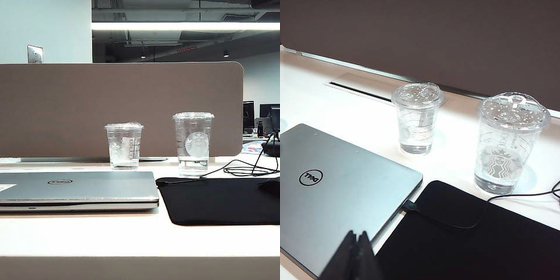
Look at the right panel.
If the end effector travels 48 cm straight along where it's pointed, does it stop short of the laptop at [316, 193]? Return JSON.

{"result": false}

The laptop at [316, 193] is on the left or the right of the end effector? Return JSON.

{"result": "left"}

